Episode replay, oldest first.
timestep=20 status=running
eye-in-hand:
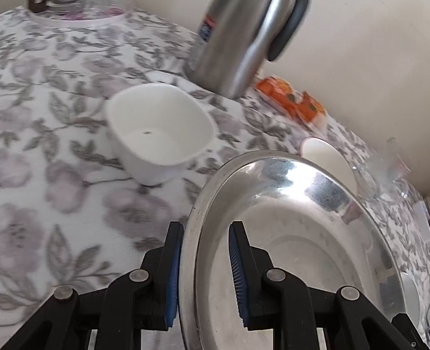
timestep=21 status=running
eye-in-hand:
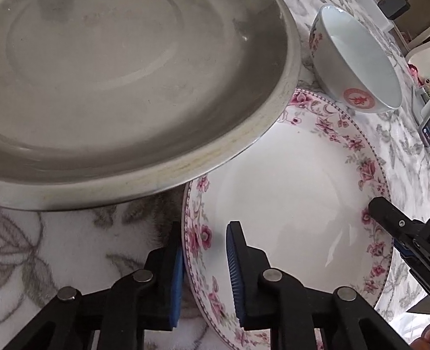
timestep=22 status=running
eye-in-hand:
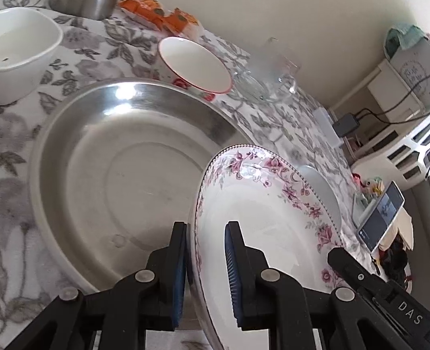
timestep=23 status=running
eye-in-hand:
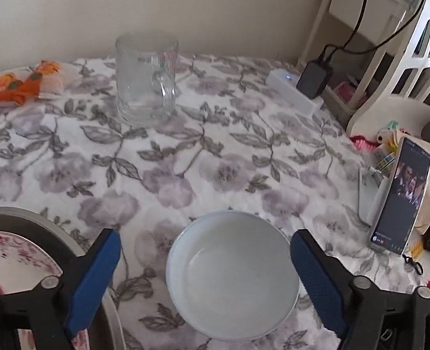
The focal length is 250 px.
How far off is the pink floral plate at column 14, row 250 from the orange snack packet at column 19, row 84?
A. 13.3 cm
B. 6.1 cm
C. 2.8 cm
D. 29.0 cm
D
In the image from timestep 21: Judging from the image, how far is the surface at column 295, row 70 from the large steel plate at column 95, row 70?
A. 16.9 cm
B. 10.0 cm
B
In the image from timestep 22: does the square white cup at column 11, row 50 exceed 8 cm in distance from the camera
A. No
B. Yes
B
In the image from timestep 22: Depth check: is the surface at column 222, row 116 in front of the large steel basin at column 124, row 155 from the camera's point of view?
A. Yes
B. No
B
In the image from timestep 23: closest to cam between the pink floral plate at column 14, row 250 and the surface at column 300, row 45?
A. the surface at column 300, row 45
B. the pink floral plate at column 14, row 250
B
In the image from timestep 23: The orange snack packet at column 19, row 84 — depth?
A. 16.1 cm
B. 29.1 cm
B
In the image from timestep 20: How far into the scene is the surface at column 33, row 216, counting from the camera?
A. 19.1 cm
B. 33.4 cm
A
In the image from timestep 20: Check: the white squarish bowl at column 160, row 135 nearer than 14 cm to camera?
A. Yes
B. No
B
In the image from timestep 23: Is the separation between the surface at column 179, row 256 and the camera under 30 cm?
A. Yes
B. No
A
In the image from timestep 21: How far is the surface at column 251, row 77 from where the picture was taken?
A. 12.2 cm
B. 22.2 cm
A
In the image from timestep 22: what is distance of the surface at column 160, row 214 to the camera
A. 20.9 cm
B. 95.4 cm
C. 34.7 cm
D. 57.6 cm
A
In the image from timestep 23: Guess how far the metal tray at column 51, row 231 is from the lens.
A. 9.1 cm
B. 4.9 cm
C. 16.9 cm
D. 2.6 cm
C
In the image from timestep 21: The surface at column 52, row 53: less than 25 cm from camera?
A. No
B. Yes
B
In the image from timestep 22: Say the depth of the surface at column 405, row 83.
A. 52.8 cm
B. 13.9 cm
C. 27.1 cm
A
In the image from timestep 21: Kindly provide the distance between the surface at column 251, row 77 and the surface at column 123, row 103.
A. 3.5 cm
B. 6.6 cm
B
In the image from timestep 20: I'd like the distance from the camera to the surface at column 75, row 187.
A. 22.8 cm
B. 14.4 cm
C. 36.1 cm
A
